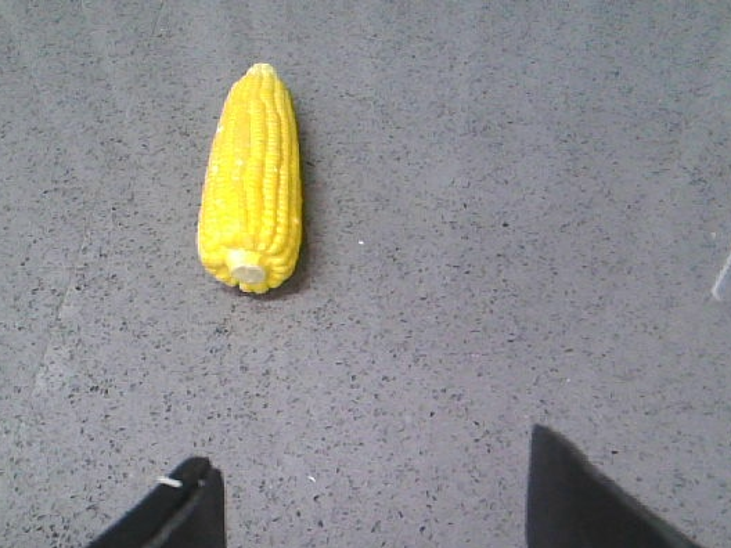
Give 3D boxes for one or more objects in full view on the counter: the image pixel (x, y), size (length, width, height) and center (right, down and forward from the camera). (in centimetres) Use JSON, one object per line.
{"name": "yellow corn cob", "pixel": [249, 233], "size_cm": [16.3, 4.8, 4.6], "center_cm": [-5.8, -5.7, 38.6]}

